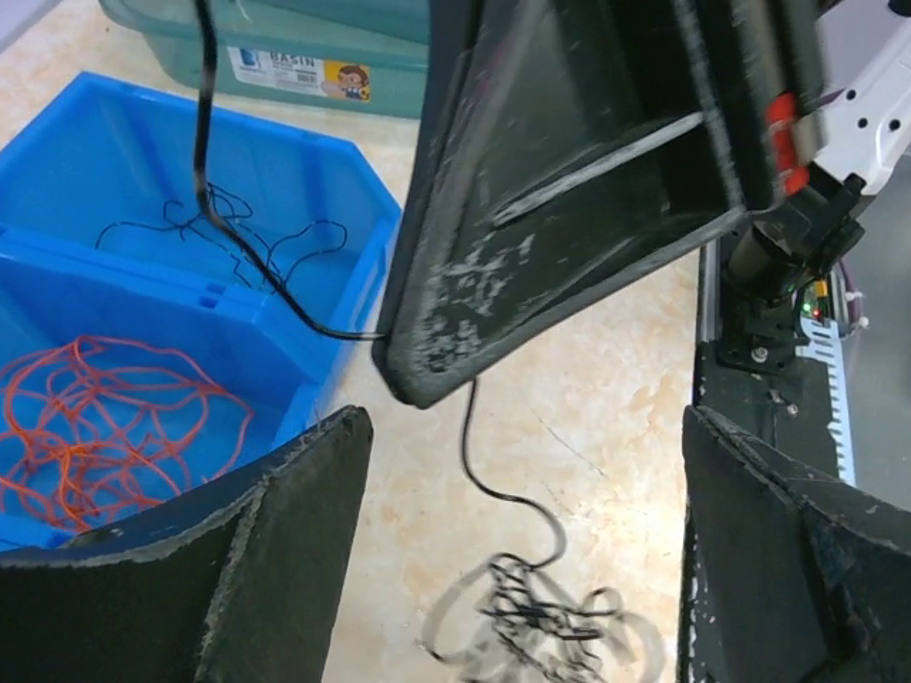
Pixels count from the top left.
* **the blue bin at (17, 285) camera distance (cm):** 38
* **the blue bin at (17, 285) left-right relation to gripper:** left
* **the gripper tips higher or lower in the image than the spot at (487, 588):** higher
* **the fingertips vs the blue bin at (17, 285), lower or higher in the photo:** lower
